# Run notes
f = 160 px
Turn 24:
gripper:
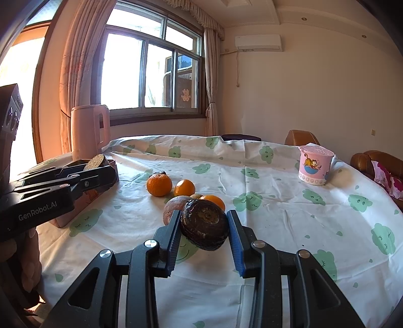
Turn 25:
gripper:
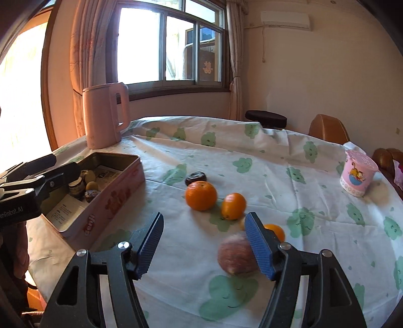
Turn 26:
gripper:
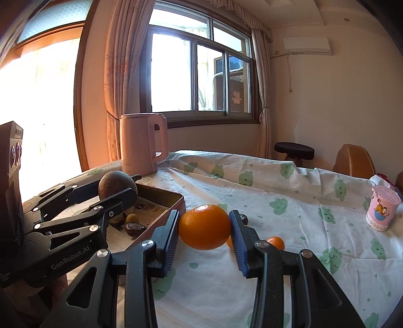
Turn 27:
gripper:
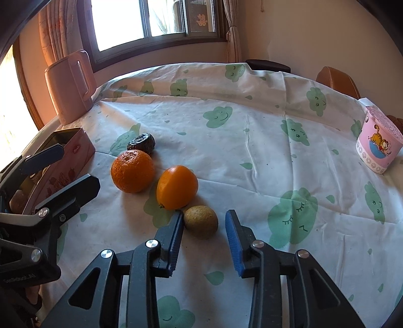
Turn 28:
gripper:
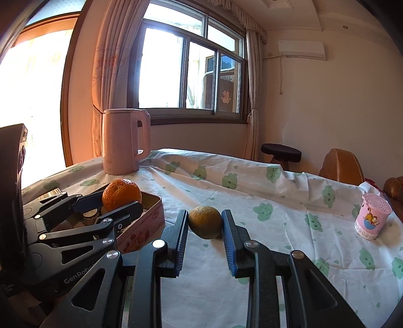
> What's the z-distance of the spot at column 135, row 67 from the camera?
about 0.95 meters
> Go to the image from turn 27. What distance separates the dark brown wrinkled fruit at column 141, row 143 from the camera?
about 0.17 meters
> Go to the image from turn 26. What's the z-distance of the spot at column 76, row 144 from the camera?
about 0.86 meters
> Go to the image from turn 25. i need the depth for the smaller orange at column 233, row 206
about 0.20 meters
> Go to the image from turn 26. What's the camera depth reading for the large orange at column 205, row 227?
about 0.10 meters
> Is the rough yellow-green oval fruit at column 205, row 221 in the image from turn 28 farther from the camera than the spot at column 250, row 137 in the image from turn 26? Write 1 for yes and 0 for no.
0
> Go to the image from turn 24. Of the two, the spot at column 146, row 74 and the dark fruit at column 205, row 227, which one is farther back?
the spot at column 146, row 74
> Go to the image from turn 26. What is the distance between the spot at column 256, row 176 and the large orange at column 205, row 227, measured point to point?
about 0.36 meters
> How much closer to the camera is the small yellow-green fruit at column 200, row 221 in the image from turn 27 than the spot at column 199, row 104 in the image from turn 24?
2.20 meters
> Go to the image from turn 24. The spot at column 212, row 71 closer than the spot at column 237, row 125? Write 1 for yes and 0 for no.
1
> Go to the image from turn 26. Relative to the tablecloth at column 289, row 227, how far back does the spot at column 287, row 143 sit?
about 1.79 meters
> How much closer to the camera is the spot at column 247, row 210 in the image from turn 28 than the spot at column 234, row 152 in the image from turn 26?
1.70 meters
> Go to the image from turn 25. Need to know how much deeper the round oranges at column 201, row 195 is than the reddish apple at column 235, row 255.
about 0.09 meters
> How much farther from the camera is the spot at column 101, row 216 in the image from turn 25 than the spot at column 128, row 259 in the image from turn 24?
0.11 meters
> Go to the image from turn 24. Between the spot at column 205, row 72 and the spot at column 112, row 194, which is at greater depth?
the spot at column 205, row 72
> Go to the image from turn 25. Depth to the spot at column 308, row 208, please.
about 0.21 meters
